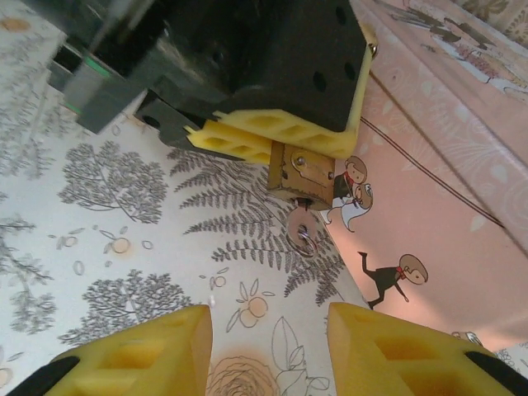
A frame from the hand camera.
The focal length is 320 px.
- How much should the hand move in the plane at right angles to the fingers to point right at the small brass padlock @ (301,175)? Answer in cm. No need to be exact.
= 1 to the right and 3 up
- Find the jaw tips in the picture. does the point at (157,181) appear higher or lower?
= Higher.
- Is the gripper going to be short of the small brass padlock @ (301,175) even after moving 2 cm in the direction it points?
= Yes.
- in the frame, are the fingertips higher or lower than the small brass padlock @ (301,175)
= Lower.
